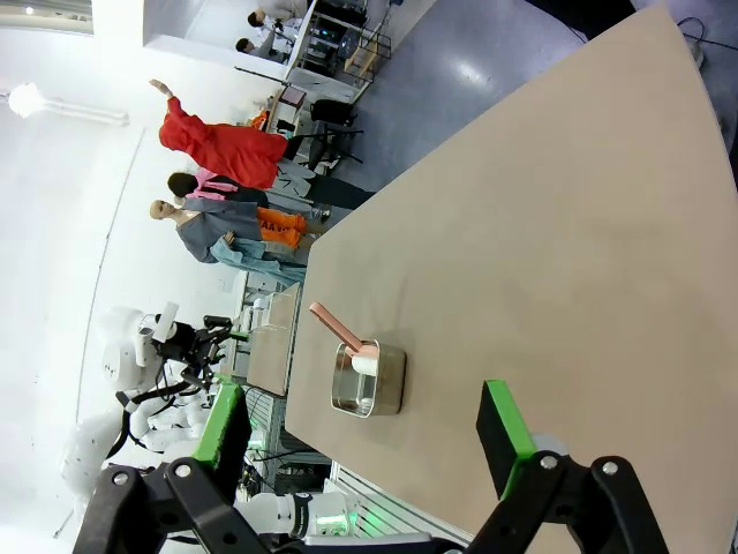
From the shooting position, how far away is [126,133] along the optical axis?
14.420 ft

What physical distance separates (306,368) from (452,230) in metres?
0.65

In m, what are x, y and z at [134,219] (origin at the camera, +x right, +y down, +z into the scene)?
(-2.789, -0.758, 4.371)

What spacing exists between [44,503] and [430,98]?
582.0cm

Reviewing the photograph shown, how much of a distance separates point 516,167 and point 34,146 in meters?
5.71

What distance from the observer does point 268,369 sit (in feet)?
7.82

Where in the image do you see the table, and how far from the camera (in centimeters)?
[554,231], 43.7 centimeters

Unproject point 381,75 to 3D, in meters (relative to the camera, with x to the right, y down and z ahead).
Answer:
(0.104, -2.033, 3.747)

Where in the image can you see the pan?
[367,387]

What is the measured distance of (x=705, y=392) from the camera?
24.3 centimetres

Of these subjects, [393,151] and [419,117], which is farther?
[393,151]

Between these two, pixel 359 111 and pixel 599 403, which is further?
pixel 359 111

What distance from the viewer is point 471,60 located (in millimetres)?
2283

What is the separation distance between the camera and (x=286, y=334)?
2164 millimetres

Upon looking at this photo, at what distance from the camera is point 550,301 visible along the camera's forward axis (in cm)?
42.3

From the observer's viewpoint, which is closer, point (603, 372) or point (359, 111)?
point (603, 372)

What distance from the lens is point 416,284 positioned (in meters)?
0.69

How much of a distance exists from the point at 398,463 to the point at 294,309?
1601mm

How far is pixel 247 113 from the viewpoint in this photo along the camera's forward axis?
440.2cm
